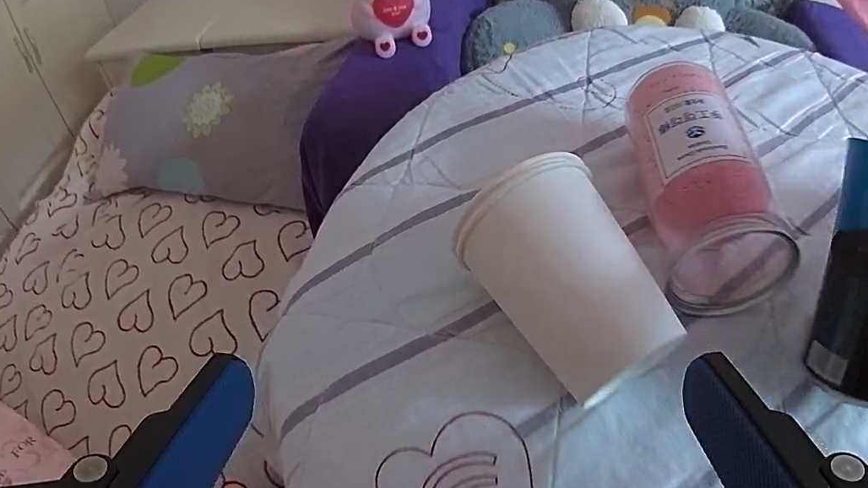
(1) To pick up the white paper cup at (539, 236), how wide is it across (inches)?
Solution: 2.3 in
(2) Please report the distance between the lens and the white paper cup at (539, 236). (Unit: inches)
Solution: 8.0 in
